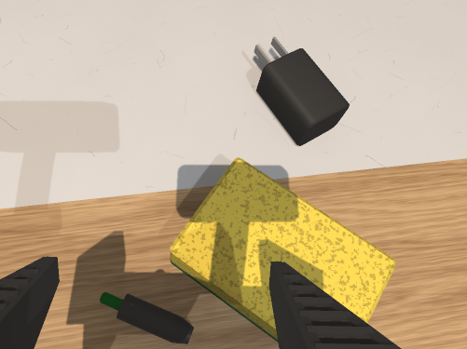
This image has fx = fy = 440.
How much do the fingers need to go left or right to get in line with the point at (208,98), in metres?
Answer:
right by 0.016 m
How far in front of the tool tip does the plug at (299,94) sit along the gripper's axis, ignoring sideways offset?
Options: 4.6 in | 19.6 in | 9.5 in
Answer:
4.6 in
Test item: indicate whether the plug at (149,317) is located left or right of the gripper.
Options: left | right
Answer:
left
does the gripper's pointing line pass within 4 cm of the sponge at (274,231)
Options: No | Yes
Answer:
No
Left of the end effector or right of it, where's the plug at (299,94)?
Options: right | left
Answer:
right
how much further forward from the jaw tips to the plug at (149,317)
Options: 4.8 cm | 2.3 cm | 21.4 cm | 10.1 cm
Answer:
4.8 cm
